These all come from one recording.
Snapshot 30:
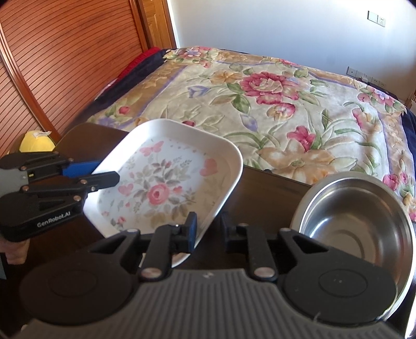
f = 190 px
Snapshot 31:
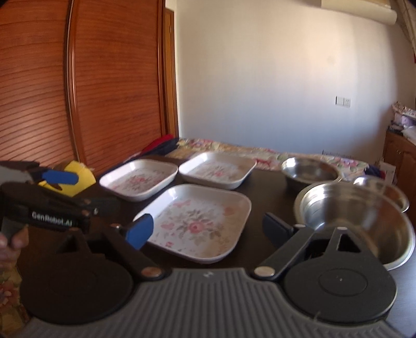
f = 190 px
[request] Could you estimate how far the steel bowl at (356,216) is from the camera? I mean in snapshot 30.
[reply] 13.6 cm.
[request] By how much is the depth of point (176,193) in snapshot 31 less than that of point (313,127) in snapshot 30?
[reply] 27.6 cm.
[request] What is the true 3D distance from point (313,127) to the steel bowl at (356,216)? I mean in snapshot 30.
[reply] 52.1 cm.
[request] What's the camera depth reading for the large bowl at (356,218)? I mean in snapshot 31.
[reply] 22.2 cm.
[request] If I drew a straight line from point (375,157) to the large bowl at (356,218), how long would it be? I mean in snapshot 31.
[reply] 197.9 cm.
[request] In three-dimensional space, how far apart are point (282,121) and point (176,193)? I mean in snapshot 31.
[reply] 177.5 cm.
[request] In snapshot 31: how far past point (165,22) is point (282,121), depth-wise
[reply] 78.2 cm.
